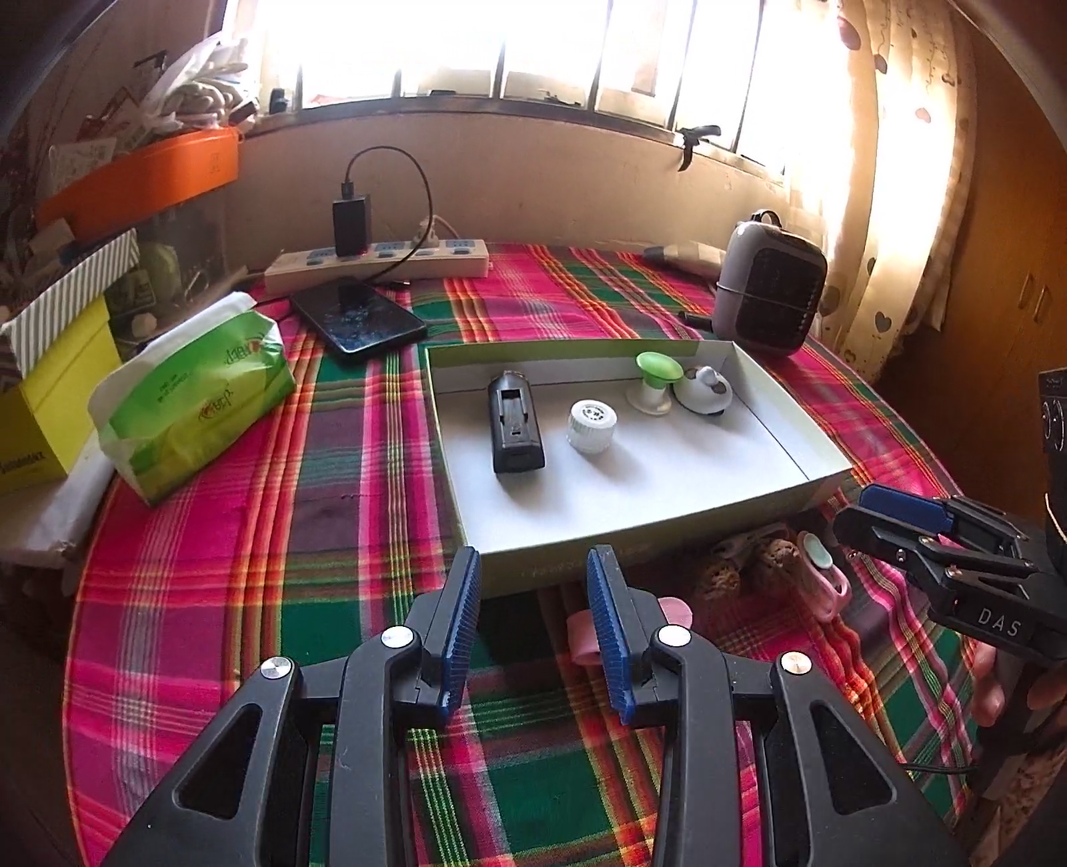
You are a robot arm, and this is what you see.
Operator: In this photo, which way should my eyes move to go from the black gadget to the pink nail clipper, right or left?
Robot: right
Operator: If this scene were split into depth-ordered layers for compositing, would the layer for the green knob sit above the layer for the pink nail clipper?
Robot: no
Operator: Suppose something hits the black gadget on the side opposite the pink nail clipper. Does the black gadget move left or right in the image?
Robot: right
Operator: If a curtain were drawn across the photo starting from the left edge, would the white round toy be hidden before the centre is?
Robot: no
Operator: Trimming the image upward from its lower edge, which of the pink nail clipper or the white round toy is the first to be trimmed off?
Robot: the pink nail clipper
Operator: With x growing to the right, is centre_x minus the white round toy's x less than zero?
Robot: yes
